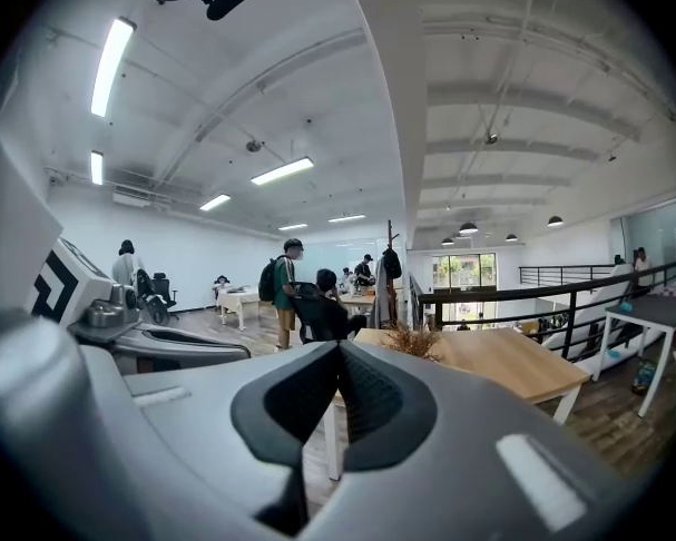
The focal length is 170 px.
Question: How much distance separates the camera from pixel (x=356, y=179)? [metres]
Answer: about 4.086 metres

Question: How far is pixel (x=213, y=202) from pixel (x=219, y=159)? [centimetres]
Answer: about 97.5 centimetres

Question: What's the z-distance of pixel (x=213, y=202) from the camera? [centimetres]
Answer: about 321.0 centimetres

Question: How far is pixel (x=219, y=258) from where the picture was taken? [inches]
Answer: about 200.2 inches

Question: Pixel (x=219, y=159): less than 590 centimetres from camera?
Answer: yes

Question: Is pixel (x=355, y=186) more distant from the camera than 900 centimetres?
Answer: no

